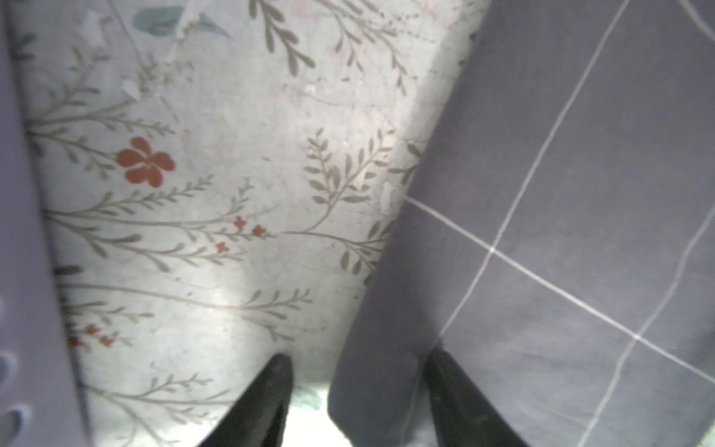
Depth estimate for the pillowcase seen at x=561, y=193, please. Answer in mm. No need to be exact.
84 mm
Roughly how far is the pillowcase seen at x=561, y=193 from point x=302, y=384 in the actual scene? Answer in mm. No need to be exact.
115 mm
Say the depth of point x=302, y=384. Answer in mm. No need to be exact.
99 mm
